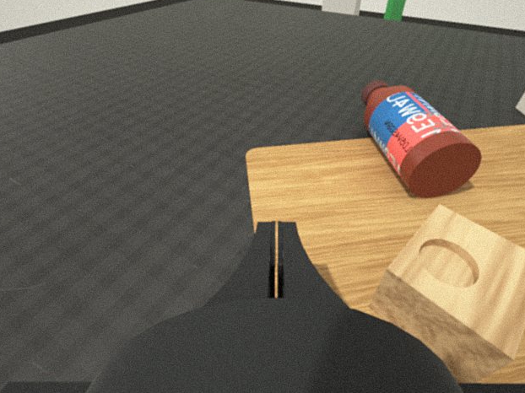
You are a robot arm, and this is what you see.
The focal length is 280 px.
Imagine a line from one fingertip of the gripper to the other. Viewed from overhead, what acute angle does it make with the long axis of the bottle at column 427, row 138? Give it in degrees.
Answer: 82
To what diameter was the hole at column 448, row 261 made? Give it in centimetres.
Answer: 2.7
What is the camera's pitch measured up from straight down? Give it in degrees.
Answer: 45
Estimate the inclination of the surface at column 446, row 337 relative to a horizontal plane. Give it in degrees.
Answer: 90
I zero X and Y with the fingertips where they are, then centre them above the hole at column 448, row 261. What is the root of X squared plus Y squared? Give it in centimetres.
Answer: 8.5
